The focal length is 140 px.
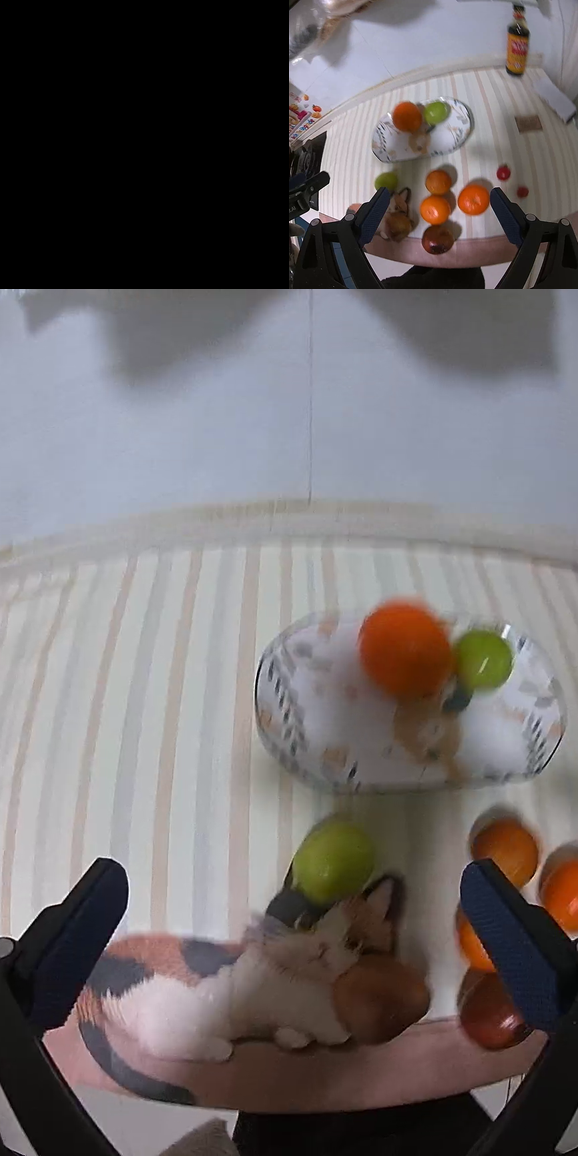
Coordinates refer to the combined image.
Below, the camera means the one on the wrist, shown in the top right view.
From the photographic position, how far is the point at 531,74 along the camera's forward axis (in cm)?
32.6

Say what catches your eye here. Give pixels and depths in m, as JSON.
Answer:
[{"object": "soy sauce bottle", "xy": [516, 50], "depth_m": 0.251}, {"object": "floral plate", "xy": [453, 142], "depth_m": 0.311}, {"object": "green apple", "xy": [436, 112], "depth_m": 0.308}, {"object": "brown coaster", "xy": [528, 123], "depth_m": 0.282}, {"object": "dark red fruit", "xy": [438, 240], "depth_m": 0.203}]

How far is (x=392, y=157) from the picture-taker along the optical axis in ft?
1.13

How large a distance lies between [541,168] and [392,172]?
14.60 inches

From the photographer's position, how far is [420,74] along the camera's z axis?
0.41m

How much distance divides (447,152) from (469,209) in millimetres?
129

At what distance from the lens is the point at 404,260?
24.7 cm

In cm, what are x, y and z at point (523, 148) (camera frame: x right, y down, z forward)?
(20.7, 0.7, 26.6)

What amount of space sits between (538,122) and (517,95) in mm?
97

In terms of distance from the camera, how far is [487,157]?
28.7 cm

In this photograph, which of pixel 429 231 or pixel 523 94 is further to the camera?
pixel 523 94

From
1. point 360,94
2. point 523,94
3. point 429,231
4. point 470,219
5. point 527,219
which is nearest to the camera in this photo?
point 527,219

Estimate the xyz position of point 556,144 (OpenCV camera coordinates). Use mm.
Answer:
(304, -4, 238)

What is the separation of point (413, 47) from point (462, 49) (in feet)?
0.47

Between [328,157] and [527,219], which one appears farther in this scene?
[328,157]

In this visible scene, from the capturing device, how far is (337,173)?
0.42 meters

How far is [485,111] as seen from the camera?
329 millimetres

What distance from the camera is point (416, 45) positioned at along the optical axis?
318 mm
